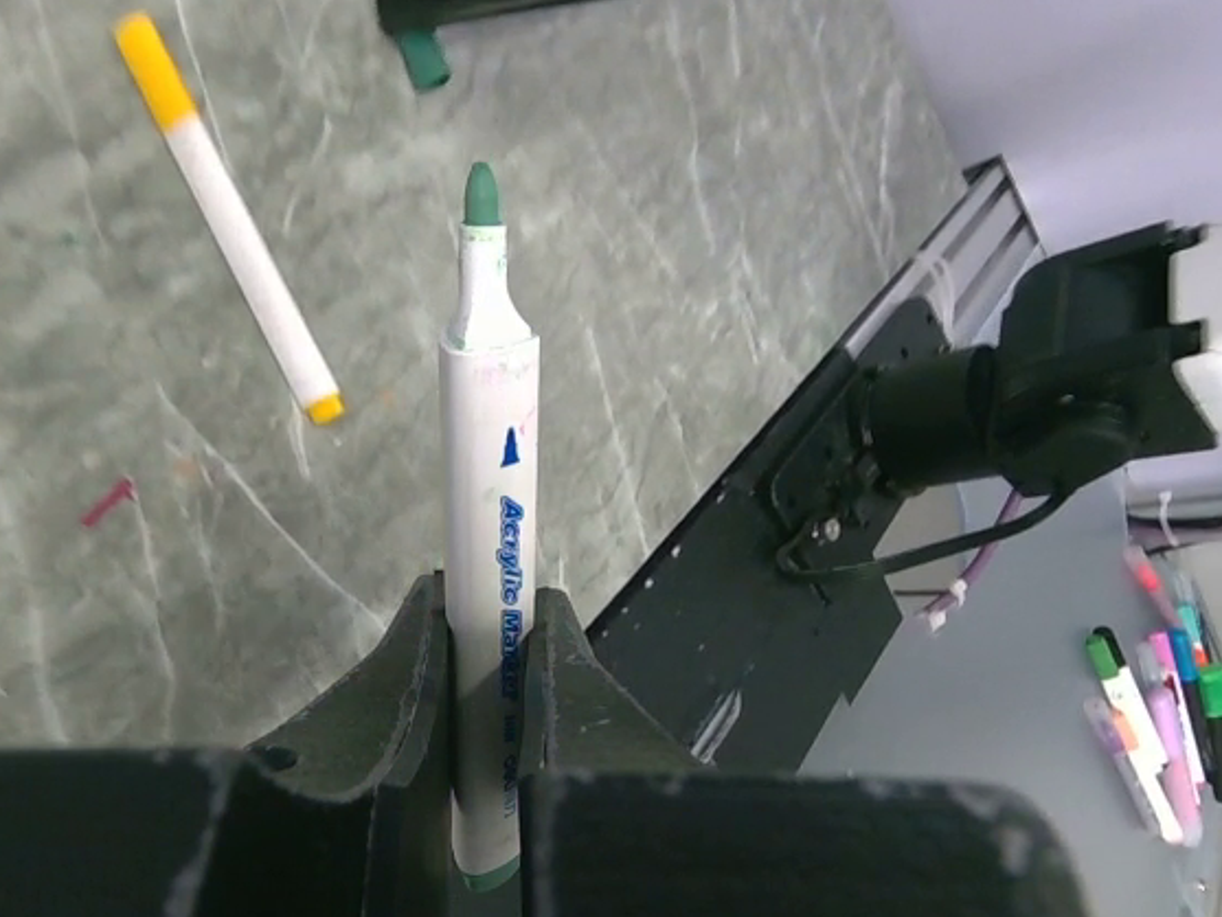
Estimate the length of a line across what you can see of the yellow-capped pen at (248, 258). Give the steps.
True span: about 12.4 cm
Endpoints: (127, 19), (330, 420)
Span in the image = sqrt((330 - 127)^2 + (420 - 19)^2) = 449 px
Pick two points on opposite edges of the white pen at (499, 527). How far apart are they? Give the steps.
True span: about 1.2 cm
Endpoints: (446, 527), (536, 527)
Span in the image = 536 - 446 = 90 px
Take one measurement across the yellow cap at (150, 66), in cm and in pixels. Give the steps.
True span: about 3.1 cm
Endpoints: (125, 17), (179, 121)
Span in the image = sqrt((179 - 125)^2 + (121 - 17)^2) = 117 px
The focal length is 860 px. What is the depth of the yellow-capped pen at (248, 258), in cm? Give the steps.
Depth = focal length * true span / span in the image = 860 * 12.4 / 449 = 23.8 cm
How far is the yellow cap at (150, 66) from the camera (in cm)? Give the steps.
Depth = focal length * true span / span in the image = 860 * 3.1 / 117 = 22.8 cm
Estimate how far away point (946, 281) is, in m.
0.522
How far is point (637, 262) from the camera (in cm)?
35.8
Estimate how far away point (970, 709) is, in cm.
46.4
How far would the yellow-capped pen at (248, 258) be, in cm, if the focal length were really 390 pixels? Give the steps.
Depth = focal length * true span / span in the image = 390 * 12.4 / 449 = 10.8 cm
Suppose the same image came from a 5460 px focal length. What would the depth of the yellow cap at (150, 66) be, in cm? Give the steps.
Depth = focal length * true span / span in the image = 5460 * 3.1 / 117 = 144.7 cm
